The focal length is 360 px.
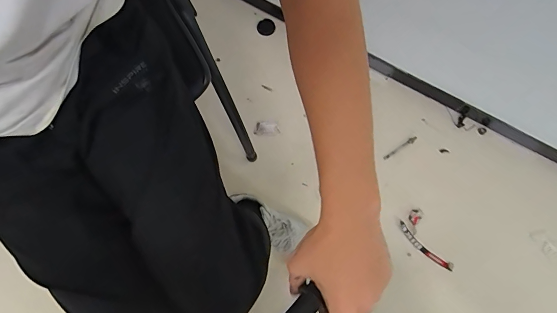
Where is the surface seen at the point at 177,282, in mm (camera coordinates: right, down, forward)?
(-118, 147, 411)

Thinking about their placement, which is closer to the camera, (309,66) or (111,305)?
(309,66)

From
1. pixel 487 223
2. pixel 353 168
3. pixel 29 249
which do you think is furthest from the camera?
pixel 487 223

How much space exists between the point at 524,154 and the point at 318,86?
0.995 meters

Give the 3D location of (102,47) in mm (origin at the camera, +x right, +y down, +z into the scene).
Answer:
(-201, -125, 397)

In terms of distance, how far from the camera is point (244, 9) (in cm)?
109.7

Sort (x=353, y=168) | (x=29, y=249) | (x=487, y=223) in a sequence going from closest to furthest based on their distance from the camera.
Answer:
(x=353, y=168) < (x=29, y=249) < (x=487, y=223)

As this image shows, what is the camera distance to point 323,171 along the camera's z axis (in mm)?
329

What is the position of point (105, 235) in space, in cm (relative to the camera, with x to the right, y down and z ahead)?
(-20.9, 9.5, 41.9)

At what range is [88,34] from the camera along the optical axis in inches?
15.54

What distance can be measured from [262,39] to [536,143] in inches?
32.63

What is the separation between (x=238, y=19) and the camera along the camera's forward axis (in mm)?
1094

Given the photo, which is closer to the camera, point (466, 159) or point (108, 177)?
point (108, 177)

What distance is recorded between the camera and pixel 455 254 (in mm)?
938

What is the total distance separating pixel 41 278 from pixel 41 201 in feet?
0.293

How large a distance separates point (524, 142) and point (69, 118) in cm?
114.1

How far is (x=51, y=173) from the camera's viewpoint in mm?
408

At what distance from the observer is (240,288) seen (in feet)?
1.355

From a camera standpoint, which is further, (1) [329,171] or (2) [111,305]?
(2) [111,305]

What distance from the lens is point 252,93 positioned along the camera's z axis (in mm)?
1028

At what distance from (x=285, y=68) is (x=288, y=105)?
122 mm

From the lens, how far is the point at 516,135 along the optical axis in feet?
3.428

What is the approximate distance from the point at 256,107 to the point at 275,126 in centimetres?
7.8
